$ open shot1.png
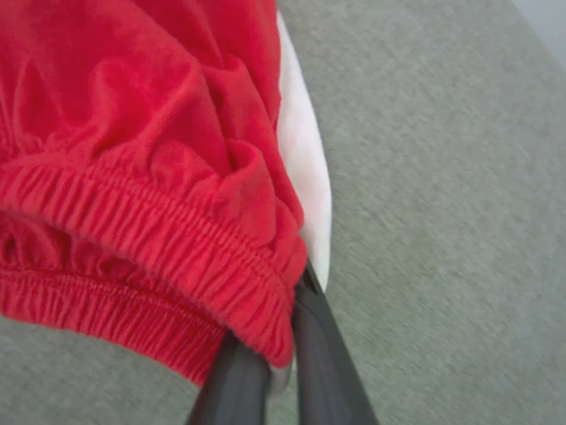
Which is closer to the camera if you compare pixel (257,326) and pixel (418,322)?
pixel (257,326)
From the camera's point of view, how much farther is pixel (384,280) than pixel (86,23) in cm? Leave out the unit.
3.6
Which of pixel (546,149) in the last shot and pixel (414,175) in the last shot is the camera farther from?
pixel (546,149) in the last shot
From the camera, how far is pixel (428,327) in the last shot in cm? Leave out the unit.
13.5
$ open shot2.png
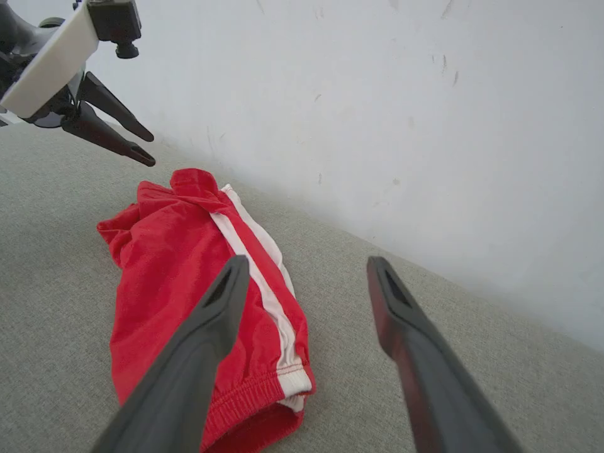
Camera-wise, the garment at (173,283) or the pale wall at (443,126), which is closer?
garment
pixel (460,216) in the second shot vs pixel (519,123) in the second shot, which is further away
pixel (460,216) in the second shot
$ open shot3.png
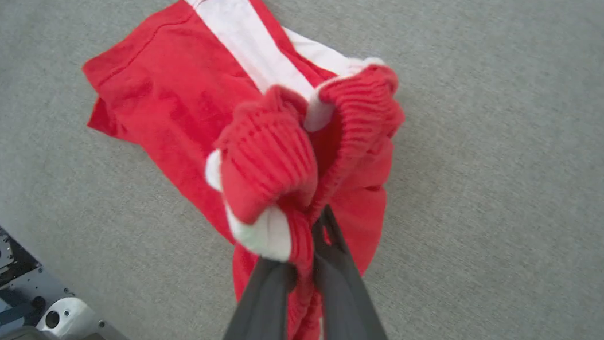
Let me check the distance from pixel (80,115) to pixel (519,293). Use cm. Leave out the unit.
36.7
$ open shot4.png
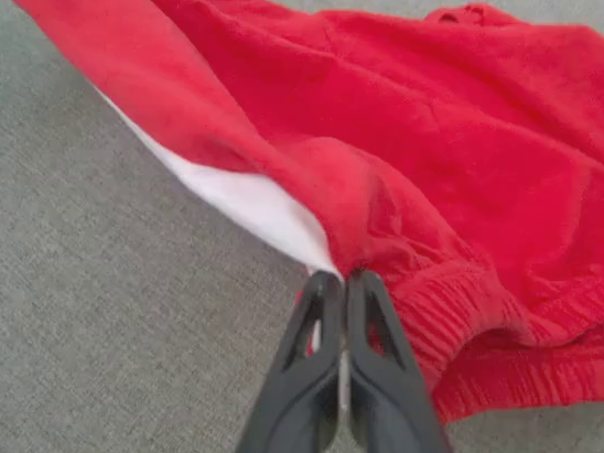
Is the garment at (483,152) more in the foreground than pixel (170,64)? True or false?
false
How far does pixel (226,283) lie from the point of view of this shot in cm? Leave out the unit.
22.7
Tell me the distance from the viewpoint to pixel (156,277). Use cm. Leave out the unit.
23.1
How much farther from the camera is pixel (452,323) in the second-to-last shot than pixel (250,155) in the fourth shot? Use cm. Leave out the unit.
6.9
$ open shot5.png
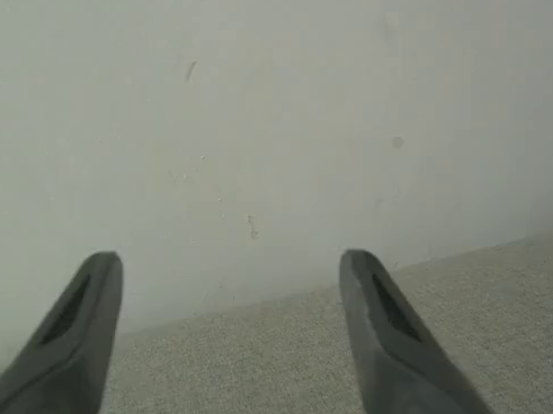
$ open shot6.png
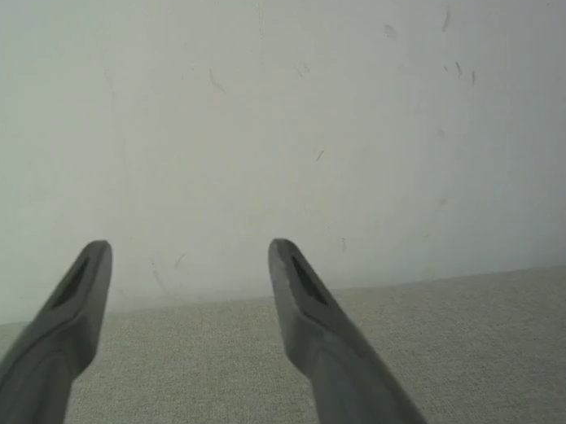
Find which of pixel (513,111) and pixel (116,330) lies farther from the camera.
pixel (513,111)
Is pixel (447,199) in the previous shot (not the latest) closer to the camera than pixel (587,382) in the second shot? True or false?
false
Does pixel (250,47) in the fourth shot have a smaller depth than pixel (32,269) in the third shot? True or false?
true
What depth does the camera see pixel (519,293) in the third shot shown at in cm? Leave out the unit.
19.7
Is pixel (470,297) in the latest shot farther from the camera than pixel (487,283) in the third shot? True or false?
true
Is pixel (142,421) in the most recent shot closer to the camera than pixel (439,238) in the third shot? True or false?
false
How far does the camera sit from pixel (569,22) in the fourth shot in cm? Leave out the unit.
30.8
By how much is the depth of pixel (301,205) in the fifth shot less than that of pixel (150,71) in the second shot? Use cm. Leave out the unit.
13.1
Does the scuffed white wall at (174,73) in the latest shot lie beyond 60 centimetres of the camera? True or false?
false
